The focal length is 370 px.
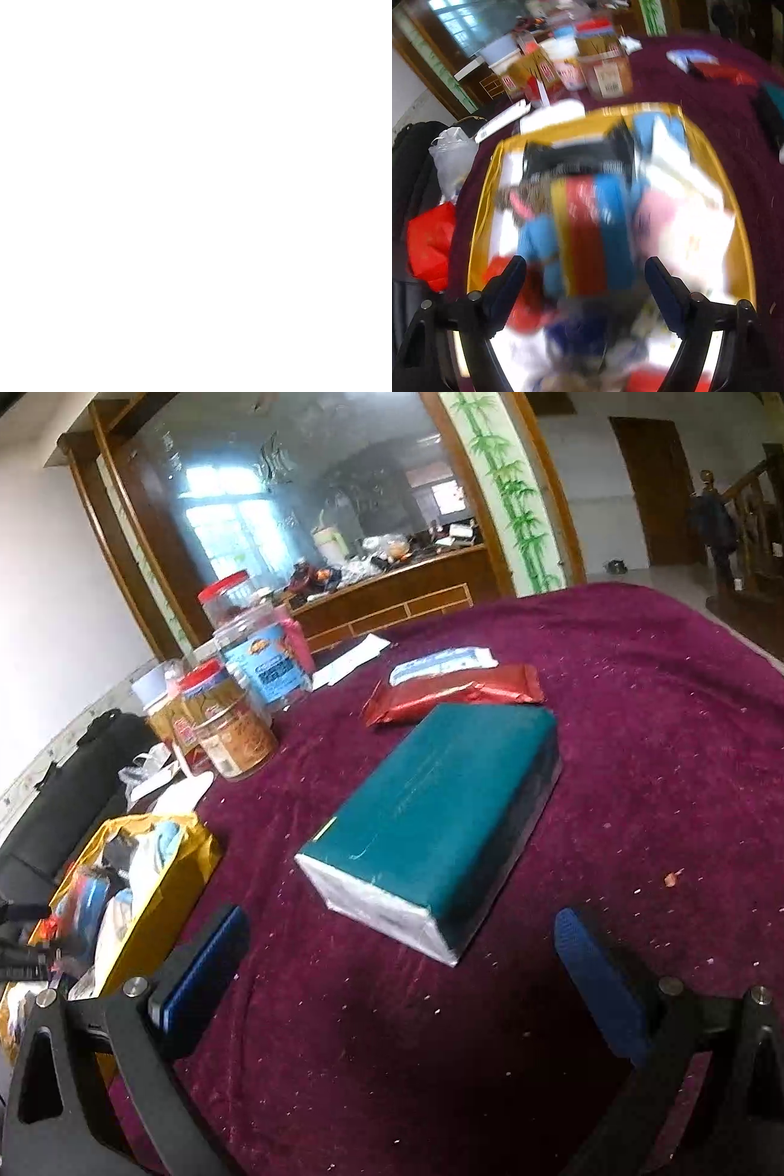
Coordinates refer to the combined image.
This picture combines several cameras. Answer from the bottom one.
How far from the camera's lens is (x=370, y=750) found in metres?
0.35

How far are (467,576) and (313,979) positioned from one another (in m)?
1.18

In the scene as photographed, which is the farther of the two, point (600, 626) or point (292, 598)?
point (292, 598)

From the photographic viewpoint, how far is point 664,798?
179mm

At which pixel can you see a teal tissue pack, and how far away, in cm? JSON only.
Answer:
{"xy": [435, 821], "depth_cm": 16.1}

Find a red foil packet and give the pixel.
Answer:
(453,694)

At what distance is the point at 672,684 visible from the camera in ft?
0.84

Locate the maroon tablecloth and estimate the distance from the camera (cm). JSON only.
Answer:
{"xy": [677, 778], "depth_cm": 18.4}

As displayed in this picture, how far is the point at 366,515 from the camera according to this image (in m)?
1.07

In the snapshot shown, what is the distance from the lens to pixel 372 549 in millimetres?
1059

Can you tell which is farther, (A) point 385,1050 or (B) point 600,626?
(B) point 600,626

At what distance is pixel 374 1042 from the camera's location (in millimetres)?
140

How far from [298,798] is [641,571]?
4.64 metres

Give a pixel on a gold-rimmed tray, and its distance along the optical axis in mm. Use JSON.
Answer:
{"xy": [188, 838], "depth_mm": 277}

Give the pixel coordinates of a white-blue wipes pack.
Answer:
(441, 663)

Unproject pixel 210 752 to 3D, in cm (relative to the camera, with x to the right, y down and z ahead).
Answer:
(-21.3, -3.8, 39.7)

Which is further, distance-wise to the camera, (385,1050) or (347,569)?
(347,569)

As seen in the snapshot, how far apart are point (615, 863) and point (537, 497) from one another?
1.31 metres

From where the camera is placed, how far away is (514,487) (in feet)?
2.95

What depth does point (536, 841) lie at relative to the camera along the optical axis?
0.20 m

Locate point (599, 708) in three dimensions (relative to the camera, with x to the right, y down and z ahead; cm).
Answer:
(17.1, -6.4, 26.9)

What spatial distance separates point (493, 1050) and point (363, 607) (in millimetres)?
1242
